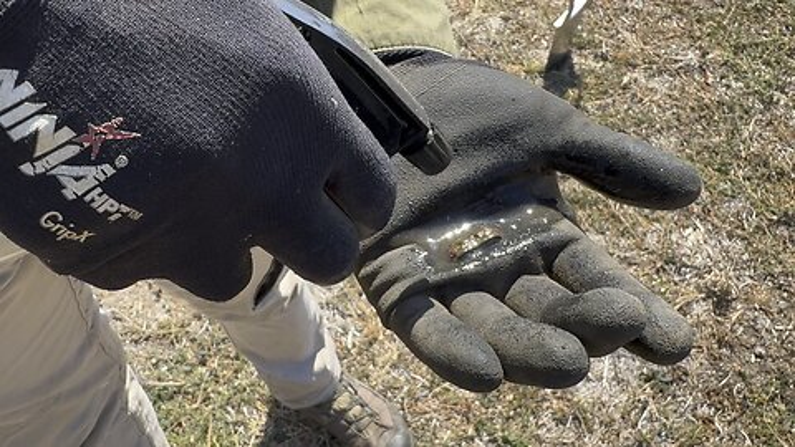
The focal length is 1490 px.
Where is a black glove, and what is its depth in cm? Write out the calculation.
Position in the image: (517, 239)
Edges: (454, 60), (567, 384)
Span in pixels = sqrt((567 - 454)^2 + (384 - 60)^2) = 343 px
Real span: about 17.0 cm
Depth = focal length * real span / span in pixels = 1490 * 17.0 / 343 = 73.8 cm
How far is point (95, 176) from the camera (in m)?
0.563
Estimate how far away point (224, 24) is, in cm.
57.5
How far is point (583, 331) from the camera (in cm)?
69.2
